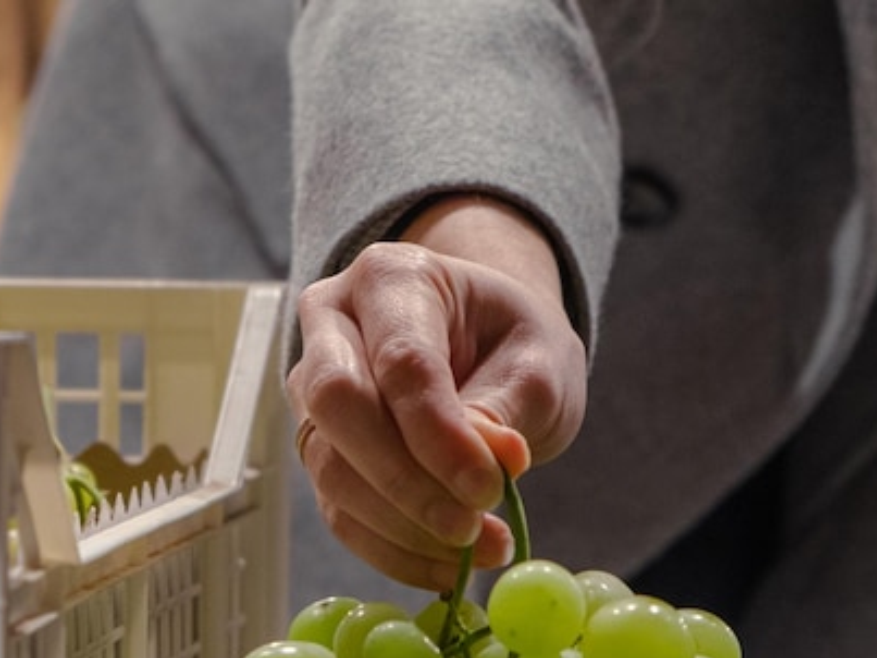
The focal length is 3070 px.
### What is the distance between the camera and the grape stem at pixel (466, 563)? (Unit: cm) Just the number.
64.8

